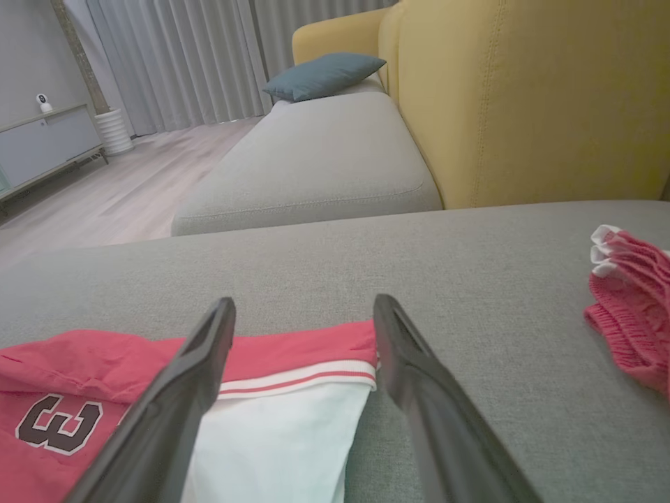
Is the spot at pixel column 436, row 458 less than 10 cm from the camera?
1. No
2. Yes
2.

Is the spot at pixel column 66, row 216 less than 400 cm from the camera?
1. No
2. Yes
2.

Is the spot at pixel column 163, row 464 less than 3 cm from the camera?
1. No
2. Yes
1.

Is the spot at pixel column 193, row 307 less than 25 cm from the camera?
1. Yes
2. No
2.

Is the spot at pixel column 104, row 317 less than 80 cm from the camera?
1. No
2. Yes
2.

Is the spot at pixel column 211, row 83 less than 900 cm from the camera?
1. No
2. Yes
2.

